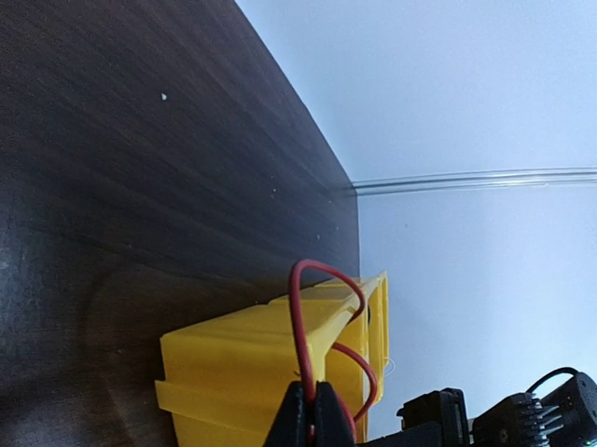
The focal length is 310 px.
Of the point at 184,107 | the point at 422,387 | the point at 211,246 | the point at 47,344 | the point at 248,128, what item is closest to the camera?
the point at 47,344

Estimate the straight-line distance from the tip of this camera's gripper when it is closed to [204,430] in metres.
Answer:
0.059

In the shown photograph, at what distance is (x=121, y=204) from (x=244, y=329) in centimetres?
7.9

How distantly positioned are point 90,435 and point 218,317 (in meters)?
0.105

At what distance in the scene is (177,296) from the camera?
14.8 centimetres

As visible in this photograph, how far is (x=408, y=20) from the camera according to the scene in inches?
10.50

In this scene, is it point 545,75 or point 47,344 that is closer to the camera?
point 47,344

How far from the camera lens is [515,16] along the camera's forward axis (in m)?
0.231

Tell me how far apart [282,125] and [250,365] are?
25.1 centimetres

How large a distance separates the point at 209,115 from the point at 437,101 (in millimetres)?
368

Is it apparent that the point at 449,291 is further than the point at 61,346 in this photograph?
Yes

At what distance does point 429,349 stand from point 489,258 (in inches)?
10.21

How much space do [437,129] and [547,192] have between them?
0.416 meters

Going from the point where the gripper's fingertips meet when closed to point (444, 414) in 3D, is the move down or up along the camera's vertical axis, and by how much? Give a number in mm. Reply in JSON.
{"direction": "down", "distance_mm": 65}

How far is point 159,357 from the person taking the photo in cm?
12.9

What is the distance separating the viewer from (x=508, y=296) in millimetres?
630

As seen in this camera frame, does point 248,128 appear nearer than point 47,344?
No

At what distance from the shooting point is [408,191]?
0.743 meters

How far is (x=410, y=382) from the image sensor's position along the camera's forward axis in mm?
664

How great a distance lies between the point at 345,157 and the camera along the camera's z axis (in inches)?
24.11

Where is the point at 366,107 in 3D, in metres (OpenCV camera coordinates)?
(0.089, -0.186, 0.436)

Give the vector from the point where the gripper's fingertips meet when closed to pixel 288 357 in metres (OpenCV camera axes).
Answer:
(-0.007, -0.009, 0.011)

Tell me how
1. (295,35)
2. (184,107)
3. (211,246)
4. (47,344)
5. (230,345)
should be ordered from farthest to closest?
(295,35) > (211,246) > (184,107) > (230,345) > (47,344)

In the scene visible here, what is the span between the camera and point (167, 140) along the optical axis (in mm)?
145

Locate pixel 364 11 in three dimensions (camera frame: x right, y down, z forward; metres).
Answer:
(0.058, -0.222, 0.258)

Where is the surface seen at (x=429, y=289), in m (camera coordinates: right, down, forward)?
(0.290, 0.134, 0.692)

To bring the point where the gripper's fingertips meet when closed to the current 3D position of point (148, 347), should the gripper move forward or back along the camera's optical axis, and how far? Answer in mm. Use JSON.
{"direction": "forward", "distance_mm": 31}
